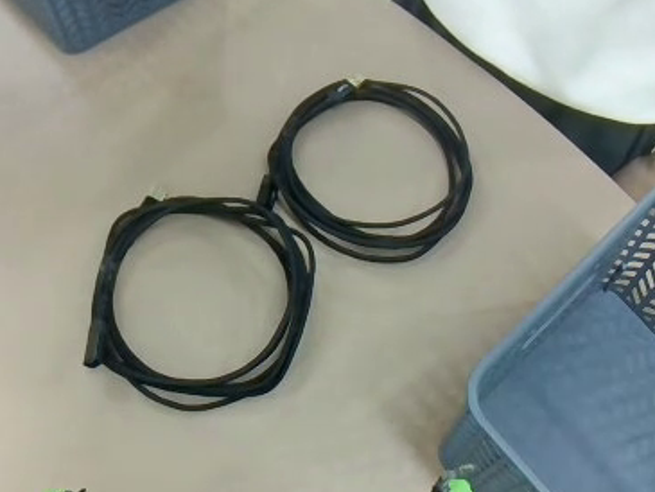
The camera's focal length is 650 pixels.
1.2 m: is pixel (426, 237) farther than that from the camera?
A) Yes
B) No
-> B
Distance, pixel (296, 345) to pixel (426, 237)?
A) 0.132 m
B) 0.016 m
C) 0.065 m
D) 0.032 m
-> A
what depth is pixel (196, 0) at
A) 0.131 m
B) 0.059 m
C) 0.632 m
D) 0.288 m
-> C
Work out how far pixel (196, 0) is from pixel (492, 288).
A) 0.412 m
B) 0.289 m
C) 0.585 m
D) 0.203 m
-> A
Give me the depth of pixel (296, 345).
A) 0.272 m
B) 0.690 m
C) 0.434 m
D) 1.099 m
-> C
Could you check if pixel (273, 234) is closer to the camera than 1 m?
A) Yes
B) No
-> A
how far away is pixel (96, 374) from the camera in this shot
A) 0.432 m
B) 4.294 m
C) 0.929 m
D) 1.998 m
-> A
